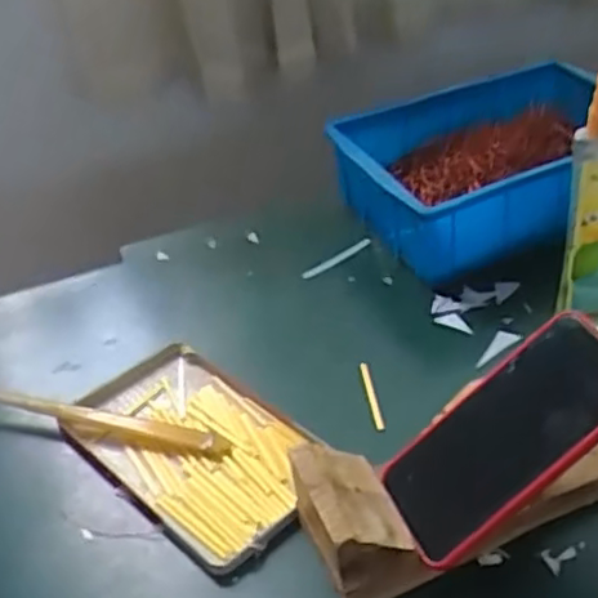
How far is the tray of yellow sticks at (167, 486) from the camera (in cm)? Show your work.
Edge pixels: (117, 376), (285, 529)
Real size: about 16.5 cm
Size in the image = sqrt((285 - 117)^2 + (529 - 376)^2) = 227 px
Focal length: about 830 px
Depth = focal length * real size / size in the image = 830 * 16.5 / 227 = 60.3 cm
